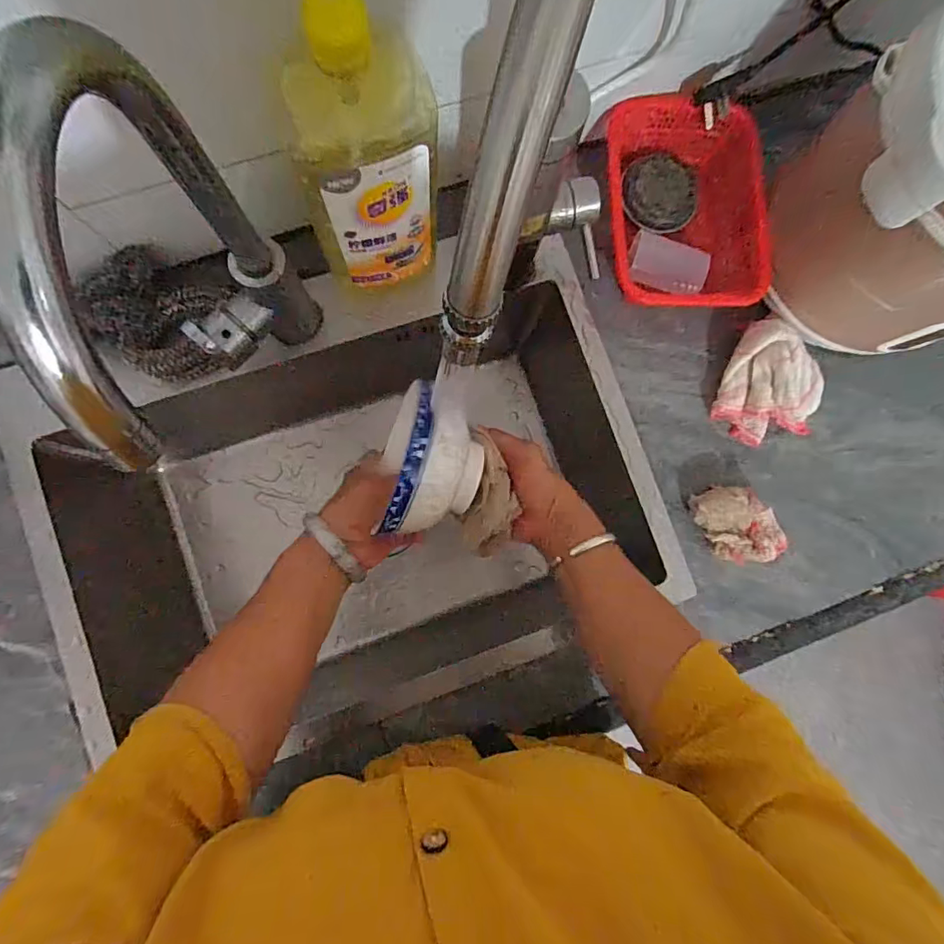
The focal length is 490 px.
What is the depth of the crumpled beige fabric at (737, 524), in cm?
48.1
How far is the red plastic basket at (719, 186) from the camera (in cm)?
49.0
